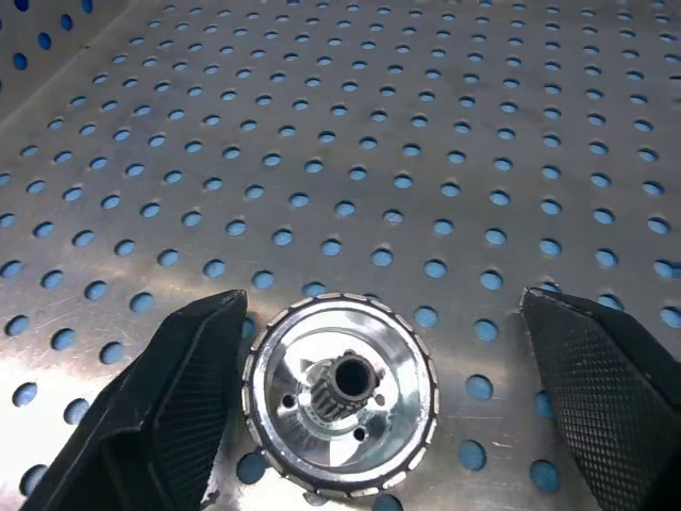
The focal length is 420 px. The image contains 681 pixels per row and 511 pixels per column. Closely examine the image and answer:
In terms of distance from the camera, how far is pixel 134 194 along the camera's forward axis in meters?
0.140

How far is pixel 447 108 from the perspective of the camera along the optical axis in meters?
0.162

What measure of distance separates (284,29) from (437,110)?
88mm

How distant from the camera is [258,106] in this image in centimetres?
16.5

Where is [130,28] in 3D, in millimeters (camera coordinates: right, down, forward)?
(-101, -112, 204)

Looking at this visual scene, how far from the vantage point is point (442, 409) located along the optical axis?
0.324ft

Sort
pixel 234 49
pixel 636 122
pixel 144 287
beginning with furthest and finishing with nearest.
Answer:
pixel 234 49 > pixel 636 122 > pixel 144 287

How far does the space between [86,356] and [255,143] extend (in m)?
0.088

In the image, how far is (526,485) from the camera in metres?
0.090

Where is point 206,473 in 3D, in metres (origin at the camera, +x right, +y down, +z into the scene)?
(-0.025, 0.041, 0.080)

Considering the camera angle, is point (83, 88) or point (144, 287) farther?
point (83, 88)

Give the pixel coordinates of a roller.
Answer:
[341, 396]

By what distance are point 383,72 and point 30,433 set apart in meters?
0.168

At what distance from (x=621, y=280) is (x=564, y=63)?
0.106m

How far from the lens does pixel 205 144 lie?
6.01 inches

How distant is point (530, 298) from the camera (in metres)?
0.099

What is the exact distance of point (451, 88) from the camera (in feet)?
0.552

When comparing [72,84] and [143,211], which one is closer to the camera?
[143,211]
